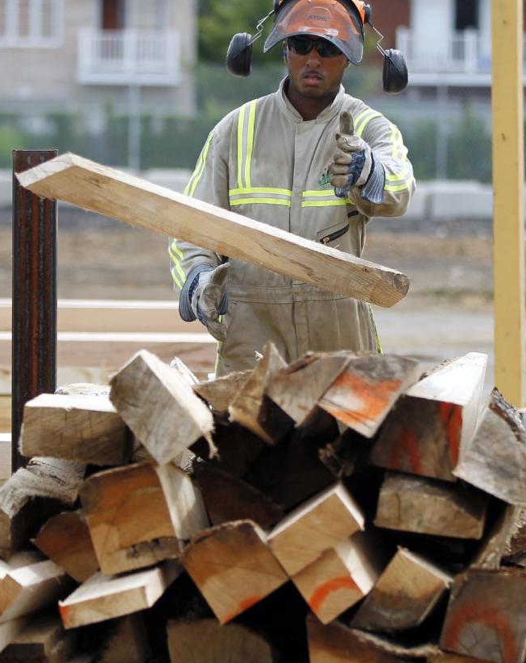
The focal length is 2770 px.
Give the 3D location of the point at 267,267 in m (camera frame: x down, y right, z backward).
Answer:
(-0.16, 0.01, -7.04)

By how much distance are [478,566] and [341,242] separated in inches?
107

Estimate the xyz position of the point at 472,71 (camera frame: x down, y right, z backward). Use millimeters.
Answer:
(-7237, 5826, -77013)

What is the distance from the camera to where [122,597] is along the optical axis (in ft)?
19.4

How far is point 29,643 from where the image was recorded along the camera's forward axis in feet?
20.1

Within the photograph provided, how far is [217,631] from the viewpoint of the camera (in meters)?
6.19

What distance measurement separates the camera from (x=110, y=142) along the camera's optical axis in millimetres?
51556

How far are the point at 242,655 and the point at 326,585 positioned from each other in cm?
46

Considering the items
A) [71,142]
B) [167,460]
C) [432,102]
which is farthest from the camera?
[432,102]

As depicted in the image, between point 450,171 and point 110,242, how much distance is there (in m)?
6.92

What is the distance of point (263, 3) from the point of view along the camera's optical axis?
7469cm

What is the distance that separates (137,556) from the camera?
6.06m

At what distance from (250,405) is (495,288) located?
5423mm

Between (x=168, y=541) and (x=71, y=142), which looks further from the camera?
(x=71, y=142)

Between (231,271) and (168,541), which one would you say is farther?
(231,271)

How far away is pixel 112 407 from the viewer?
245 inches

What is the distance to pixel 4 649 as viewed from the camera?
20.2ft

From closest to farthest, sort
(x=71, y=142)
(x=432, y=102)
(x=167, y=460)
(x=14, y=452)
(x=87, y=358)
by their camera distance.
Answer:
(x=167, y=460) → (x=14, y=452) → (x=87, y=358) → (x=71, y=142) → (x=432, y=102)

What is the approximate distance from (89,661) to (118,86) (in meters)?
73.6

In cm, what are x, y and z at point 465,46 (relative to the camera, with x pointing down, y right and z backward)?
(-818, 582, -7937)

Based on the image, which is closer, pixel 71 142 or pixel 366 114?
pixel 366 114

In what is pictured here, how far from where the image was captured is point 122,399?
5954mm

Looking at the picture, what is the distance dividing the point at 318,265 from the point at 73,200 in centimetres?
75
